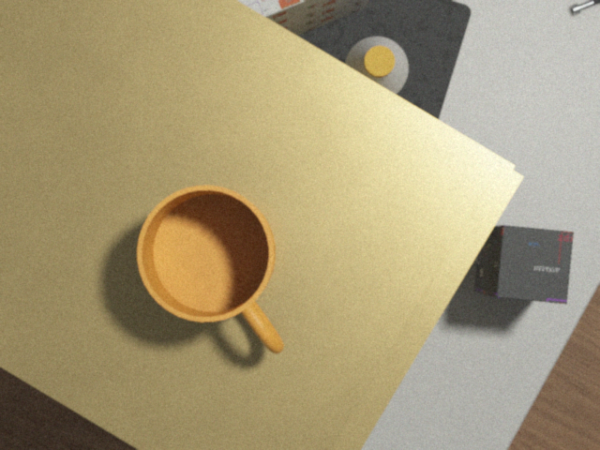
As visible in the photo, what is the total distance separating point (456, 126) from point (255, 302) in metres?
0.726

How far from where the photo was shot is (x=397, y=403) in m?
1.677

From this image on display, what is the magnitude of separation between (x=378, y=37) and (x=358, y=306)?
56.9 centimetres

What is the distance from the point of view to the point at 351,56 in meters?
1.532

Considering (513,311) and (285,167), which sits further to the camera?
(513,311)

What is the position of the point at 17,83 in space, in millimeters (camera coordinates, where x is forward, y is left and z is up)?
(1026, 192, 96)

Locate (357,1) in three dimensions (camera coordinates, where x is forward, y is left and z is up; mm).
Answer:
(1604, -61, 238)

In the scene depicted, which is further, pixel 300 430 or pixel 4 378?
pixel 4 378

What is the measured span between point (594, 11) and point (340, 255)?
76.9 cm

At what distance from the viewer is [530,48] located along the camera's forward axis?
168.2cm

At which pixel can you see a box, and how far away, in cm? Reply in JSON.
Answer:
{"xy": [525, 264], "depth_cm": 148.8}

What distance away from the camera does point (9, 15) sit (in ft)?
3.368

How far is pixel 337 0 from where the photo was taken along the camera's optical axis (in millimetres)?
1540

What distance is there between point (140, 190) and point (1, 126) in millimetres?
104

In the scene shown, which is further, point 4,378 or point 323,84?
point 4,378

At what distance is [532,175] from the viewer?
168.1cm

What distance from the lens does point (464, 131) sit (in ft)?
5.516

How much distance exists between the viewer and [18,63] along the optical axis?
1026 mm
